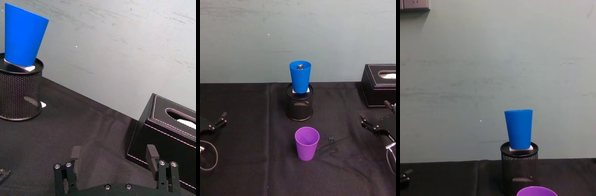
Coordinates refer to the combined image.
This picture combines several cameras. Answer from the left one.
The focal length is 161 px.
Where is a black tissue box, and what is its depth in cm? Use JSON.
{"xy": [188, 142], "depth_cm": 24.7}
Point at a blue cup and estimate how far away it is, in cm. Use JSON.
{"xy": [23, 35], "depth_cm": 23.3}
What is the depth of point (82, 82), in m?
0.771
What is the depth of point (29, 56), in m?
0.254
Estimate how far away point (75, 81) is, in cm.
77.9
